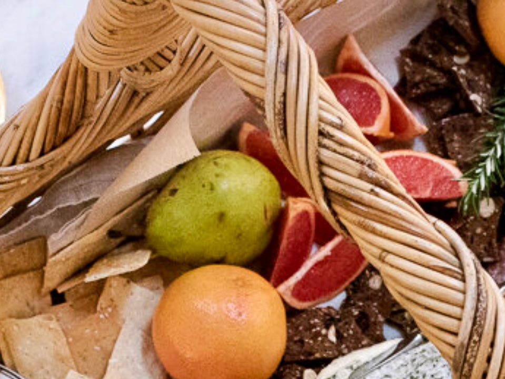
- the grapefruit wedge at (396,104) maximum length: 8.4 centimetres
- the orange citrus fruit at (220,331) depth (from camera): 111.0 centimetres
